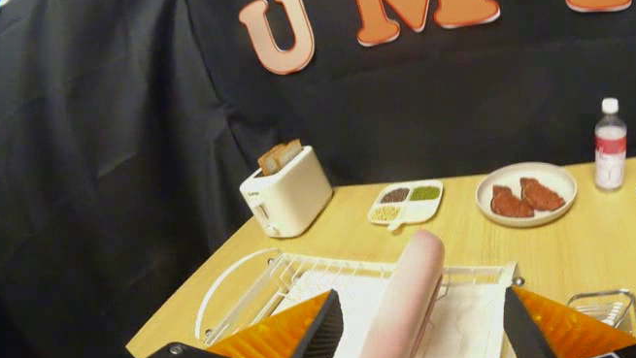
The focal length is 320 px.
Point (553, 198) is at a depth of 44.3 cm.
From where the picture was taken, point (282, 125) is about 105.2 cm away.
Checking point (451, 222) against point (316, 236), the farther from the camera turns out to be point (316, 236).
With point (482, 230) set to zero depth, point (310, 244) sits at 18.3 cm.
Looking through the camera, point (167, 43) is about 96.4 cm away.
